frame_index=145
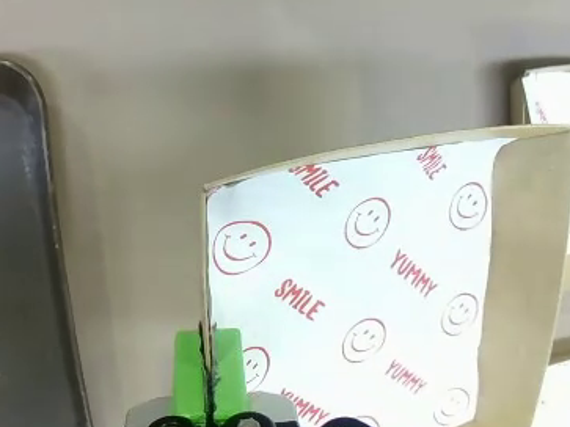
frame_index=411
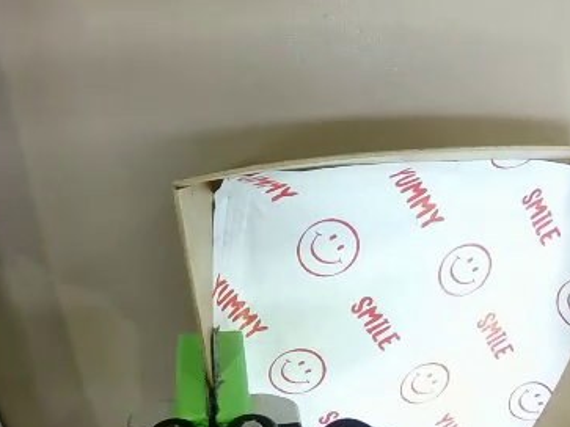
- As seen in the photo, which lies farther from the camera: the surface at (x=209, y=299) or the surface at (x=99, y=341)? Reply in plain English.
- The surface at (x=99, y=341) is deeper.
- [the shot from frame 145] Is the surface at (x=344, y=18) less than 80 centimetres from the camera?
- Yep
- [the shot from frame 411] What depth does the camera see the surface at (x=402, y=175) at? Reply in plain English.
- I'd estimate 14.9 centimetres.
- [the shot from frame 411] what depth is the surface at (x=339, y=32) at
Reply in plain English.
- 13.9 centimetres or so.
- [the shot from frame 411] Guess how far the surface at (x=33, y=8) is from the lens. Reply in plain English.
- It's roughly 12.6 centimetres from the lens.
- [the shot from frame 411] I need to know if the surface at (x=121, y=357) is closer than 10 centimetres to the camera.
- Nope
